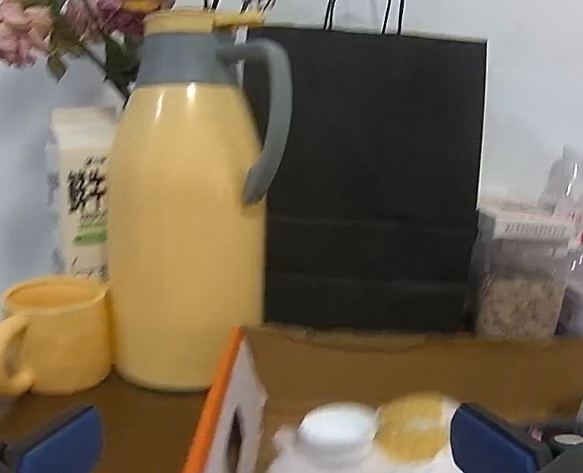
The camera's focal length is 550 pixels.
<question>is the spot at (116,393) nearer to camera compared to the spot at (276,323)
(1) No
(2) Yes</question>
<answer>2</answer>
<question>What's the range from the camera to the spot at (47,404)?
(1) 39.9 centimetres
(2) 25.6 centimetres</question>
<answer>1</answer>
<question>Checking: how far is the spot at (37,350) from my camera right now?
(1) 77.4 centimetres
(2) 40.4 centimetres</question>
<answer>2</answer>
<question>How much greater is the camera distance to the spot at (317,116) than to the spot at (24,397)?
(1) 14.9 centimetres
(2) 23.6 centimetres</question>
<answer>1</answer>
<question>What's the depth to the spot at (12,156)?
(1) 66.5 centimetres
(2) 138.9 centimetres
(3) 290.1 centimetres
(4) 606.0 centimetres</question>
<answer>1</answer>
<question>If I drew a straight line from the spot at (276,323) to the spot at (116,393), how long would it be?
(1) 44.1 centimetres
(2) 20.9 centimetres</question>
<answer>2</answer>
